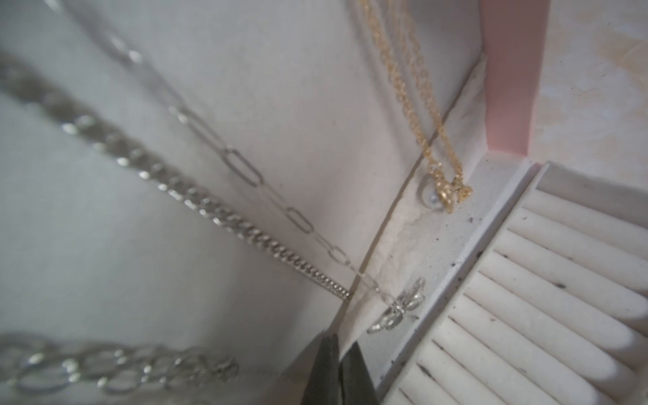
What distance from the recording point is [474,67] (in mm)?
95

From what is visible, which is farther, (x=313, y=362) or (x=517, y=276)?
(x=517, y=276)

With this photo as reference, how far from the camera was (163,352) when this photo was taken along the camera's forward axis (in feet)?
0.20

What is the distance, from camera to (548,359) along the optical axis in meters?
0.12

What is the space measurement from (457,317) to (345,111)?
149mm

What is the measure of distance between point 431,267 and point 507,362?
0.06 metres

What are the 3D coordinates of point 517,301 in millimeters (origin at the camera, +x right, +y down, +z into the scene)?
(116, 51, 141)

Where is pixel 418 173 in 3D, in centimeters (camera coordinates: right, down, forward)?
(3.7, -1.6, 9.8)

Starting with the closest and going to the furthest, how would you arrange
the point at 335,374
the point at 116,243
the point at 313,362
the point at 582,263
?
the point at 116,243 < the point at 335,374 < the point at 313,362 < the point at 582,263

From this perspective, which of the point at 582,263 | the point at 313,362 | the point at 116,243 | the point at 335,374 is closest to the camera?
the point at 116,243

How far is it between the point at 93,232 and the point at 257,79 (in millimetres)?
41

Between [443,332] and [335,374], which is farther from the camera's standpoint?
[443,332]

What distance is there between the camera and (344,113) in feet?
0.21

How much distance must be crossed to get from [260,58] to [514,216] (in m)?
0.18

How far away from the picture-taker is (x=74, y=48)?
0.114 ft

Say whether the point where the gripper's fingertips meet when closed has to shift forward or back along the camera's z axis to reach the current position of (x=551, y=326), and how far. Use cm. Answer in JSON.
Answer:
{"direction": "forward", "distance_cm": 3.5}

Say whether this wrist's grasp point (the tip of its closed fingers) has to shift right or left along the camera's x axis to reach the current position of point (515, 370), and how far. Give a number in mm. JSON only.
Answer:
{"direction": "right", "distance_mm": 105}

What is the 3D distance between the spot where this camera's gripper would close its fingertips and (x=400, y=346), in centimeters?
7.9

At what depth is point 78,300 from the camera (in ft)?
0.14

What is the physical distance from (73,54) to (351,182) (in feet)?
0.21

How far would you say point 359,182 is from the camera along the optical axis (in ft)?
0.26

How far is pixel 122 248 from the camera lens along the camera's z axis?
45mm

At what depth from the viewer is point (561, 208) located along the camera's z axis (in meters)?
0.15

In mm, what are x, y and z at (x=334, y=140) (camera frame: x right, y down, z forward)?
(1, -20, 65)

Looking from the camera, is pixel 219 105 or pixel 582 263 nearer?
pixel 219 105

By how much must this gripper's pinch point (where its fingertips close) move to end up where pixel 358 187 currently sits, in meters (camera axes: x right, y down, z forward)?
(0.010, -0.059, -0.015)

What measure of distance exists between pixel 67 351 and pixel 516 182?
0.728ft
